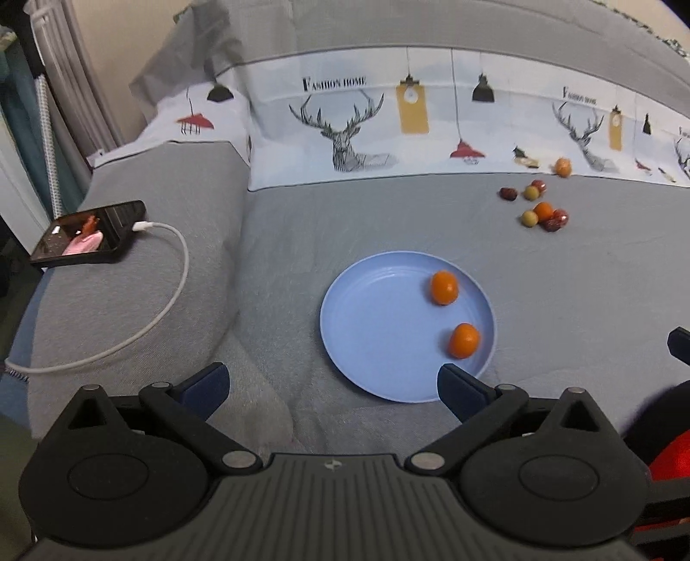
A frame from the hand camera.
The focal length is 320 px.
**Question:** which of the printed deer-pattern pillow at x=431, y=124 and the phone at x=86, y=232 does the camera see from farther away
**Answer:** the printed deer-pattern pillow

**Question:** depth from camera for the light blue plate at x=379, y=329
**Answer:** approx. 36.4 centimeters

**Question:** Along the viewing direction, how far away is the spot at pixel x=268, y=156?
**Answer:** approx. 59.9 centimeters

